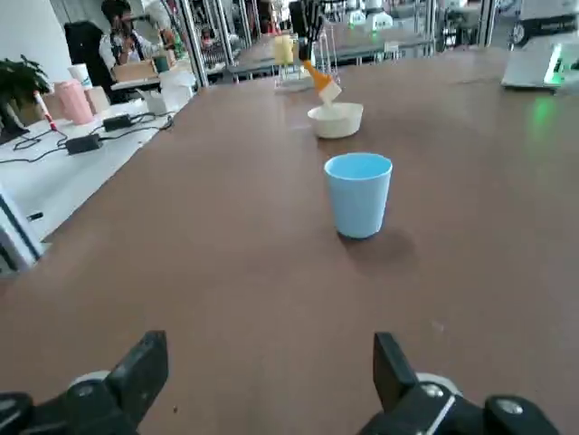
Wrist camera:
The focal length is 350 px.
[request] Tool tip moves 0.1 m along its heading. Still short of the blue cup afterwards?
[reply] yes
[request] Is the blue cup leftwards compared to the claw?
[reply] no
